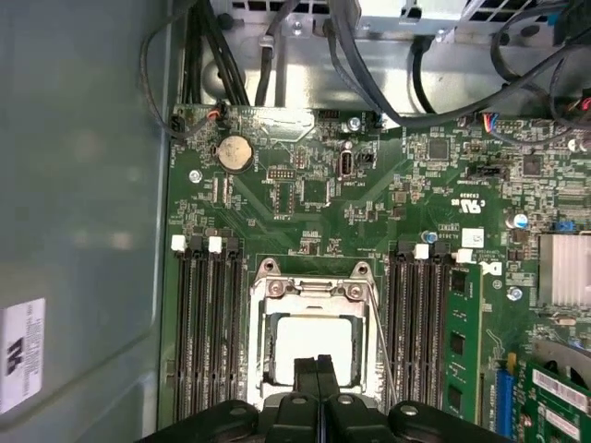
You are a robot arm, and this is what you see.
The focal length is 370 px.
d_depth(the spot at pixel (x=108, y=383), the spot at pixel (x=306, y=413)): 5.9 cm
depth gap the spot at pixel (x=356, y=184) vs the spot at pixel (x=98, y=240): 7.2 cm
the spot at pixel (x=283, y=209) z distance from camera: 22.0 cm
3D dist the spot at pixel (x=356, y=184) to the spot at pixel (x=306, y=413): 14.6 cm
depth at the spot at pixel (x=506, y=205): 22.1 cm
depth to the spot at pixel (x=193, y=292): 21.6 cm
